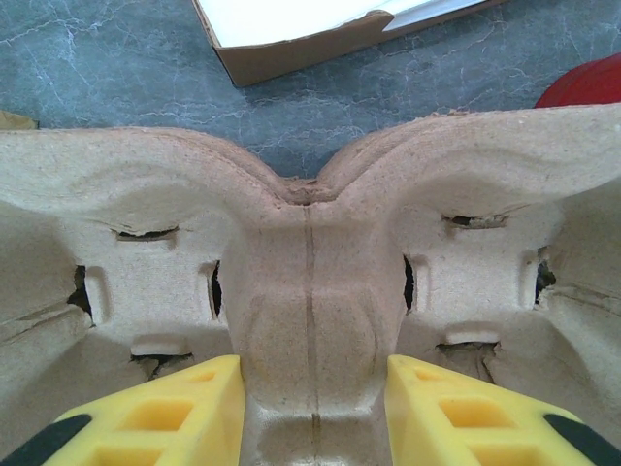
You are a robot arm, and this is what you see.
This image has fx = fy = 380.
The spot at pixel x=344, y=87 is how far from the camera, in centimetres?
I'd say 18.2 cm.
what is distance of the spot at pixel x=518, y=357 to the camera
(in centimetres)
Its depth is about 12.9 cm.
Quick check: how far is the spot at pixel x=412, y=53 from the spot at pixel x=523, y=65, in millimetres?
About 56 mm apart.
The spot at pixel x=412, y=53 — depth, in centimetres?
18.1 cm or so.
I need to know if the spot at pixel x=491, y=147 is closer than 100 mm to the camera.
Yes.
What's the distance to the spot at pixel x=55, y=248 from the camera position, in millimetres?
Somewhere near 117 mm.
